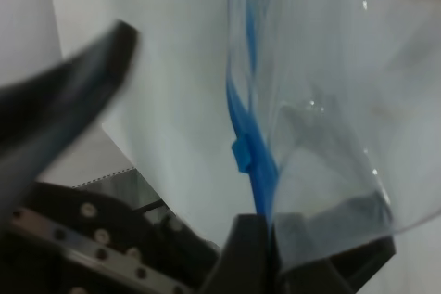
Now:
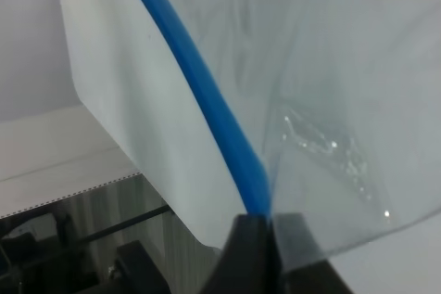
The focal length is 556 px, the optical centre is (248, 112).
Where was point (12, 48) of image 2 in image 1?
[4, 42]
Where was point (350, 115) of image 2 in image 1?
[342, 107]
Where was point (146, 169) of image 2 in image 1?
[140, 163]
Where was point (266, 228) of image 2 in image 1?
on the gripper
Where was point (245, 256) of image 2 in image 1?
on the gripper
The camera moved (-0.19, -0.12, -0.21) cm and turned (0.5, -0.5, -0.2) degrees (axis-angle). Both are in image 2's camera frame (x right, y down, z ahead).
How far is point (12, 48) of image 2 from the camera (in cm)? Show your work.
In image 1: (4, 42)
Lens distortion: small
Corrected for the turn = (4, 42) rotated by (-0.5, 0.5, 0.2) degrees = (10, 46)
Disparity in x = 10 - 12 = -2 px, too small to triangulate
Depth ≈ 84.8 cm
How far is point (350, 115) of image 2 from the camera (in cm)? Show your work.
In image 1: (342, 107)
Lens distortion: small
Corrected for the turn = (342, 107) rotated by (-0.5, 0.5, 0.2) degrees = (347, 112)
Disparity in x = 347 - 350 = -3 px, too small to triangulate
Depth ≈ 30.6 cm
